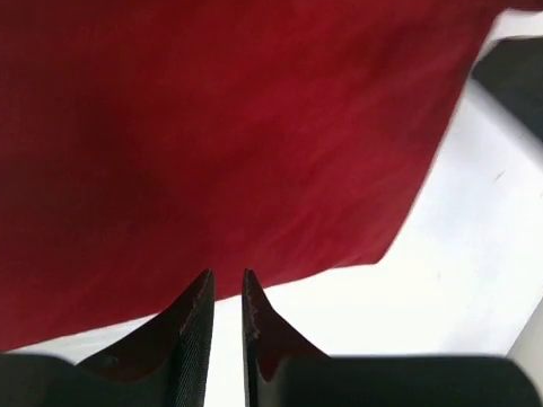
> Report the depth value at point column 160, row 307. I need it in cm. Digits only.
18.8
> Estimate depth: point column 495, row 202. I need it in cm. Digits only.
39.3
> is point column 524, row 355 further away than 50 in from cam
no
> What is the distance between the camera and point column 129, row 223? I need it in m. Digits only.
0.164
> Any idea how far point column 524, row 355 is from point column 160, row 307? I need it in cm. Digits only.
70.8
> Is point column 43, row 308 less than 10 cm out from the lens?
no
